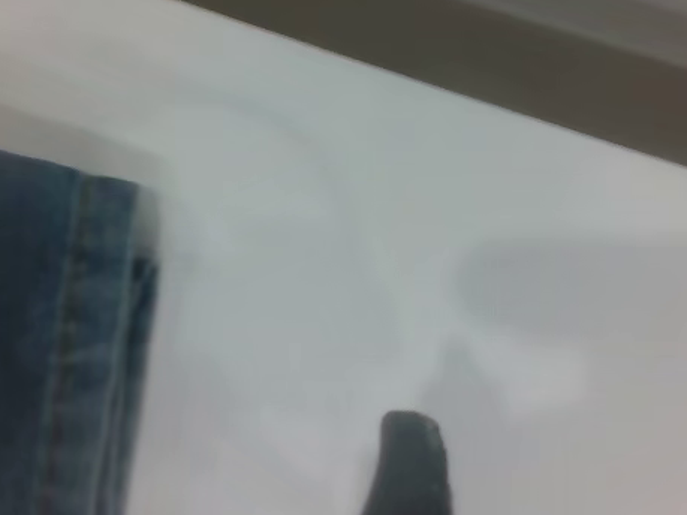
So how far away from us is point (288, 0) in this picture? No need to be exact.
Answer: Around 0.36 m
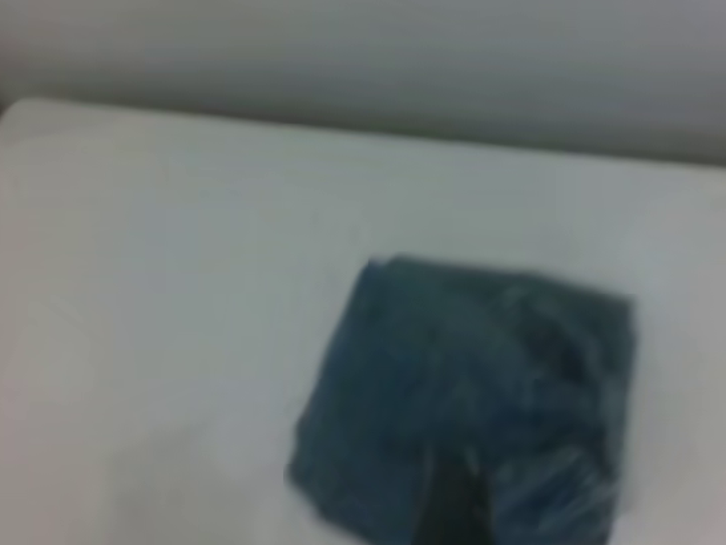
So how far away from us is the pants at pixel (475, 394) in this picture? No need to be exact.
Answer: Around 0.62 m
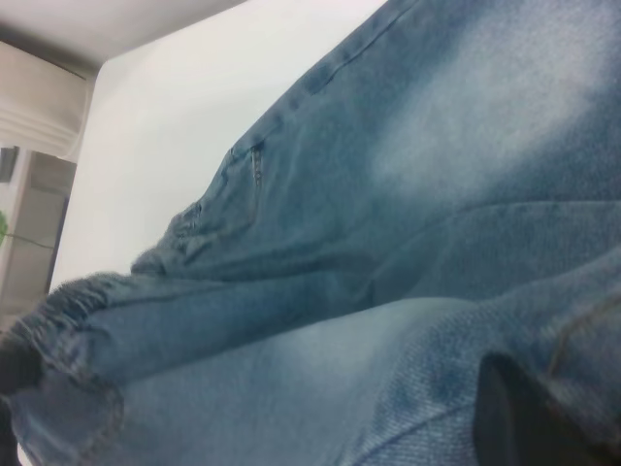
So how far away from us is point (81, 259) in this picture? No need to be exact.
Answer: Around 0.81 m
